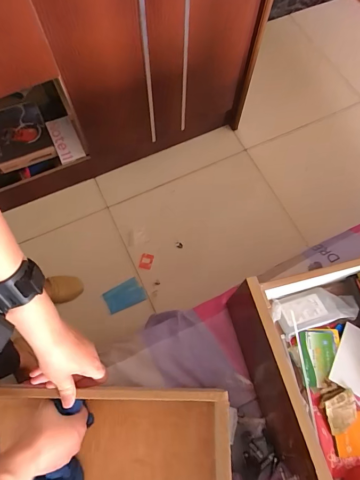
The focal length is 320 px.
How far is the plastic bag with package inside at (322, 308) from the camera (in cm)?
55.8
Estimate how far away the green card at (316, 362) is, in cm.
52.6
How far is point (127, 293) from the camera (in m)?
1.088
